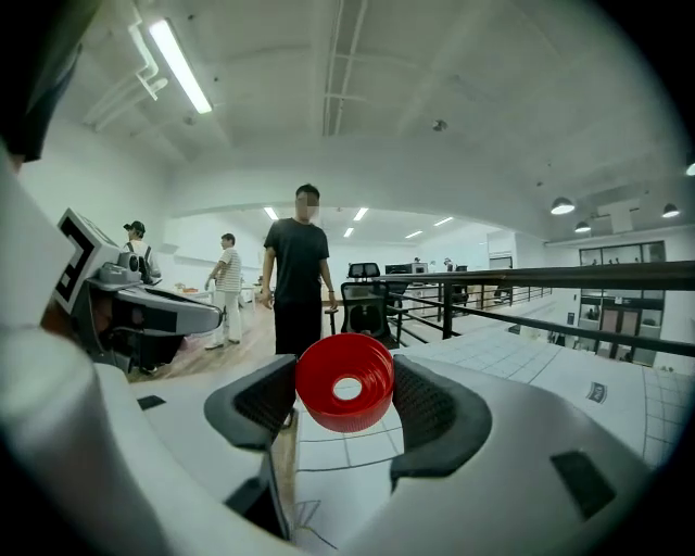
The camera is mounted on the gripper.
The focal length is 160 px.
[INFO] camera range to the surface at (481, 335) (feet): 1.8
[INFO] farther object (the surface at (264, 194) | the surface at (193, 268)): surface at (193, 268)
[INFO] the surface at (202, 262) depth (from camera) (feet): 10.5
